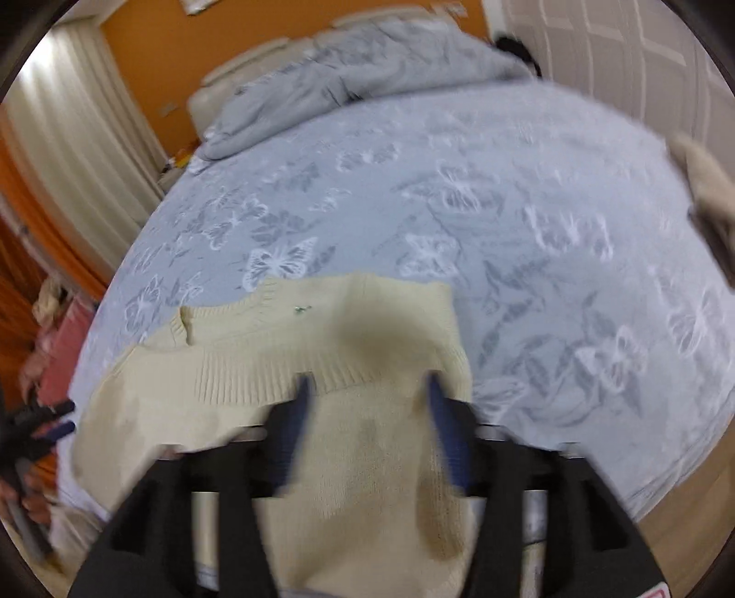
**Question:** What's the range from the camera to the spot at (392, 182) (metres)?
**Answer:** 0.410 metres

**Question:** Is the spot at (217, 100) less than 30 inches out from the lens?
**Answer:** No

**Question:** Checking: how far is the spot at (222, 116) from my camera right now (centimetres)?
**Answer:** 103.1 centimetres

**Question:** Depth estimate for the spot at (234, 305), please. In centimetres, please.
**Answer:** 32.5 centimetres

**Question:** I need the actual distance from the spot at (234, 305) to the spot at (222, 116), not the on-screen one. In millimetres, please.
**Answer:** 1304 millimetres

